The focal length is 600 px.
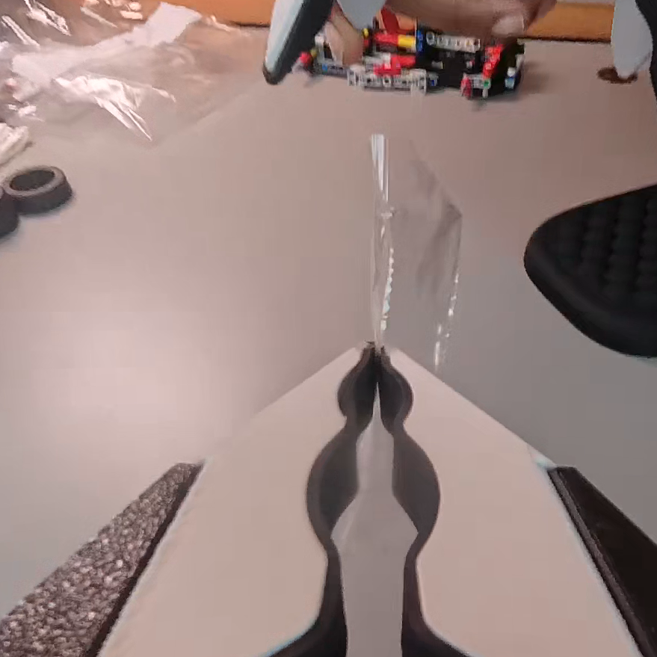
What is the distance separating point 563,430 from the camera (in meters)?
0.277

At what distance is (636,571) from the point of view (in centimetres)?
7.1

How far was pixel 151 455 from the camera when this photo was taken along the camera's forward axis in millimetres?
289

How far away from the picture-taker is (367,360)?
129 millimetres

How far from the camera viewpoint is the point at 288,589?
72mm

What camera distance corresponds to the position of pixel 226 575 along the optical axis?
75 millimetres

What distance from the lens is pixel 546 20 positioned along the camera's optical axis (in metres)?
0.629

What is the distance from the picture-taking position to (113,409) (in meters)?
0.314

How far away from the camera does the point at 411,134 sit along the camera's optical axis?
20.10 inches

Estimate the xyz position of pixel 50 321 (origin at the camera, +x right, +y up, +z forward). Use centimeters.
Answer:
(-15.8, -0.2, 36.9)
